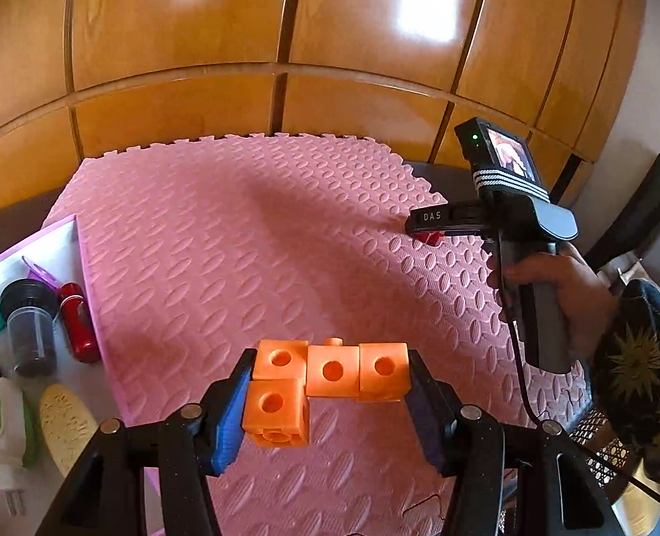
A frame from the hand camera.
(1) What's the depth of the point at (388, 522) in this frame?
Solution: 121 millimeters.
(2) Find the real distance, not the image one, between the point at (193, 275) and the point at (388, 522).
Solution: 239 millimeters or so.
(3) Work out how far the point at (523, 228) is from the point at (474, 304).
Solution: I get 122 millimeters.
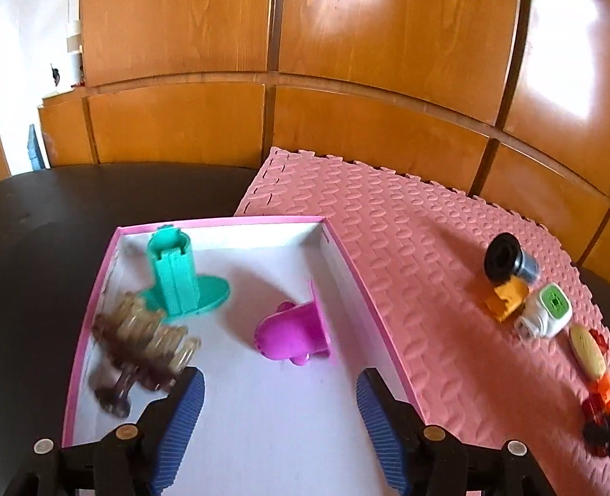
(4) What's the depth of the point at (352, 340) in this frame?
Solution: 203 millimeters.
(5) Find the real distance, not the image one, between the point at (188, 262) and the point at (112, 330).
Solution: 64 millimeters or so.
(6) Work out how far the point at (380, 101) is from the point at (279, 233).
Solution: I get 308 millimeters.
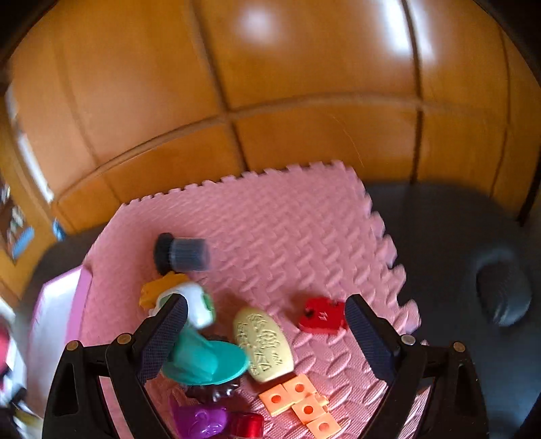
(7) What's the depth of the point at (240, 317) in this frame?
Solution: 177 millimeters.
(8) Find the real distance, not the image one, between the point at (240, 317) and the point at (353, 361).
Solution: 110 millimeters or so.
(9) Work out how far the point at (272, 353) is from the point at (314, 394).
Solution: I get 49 millimeters.
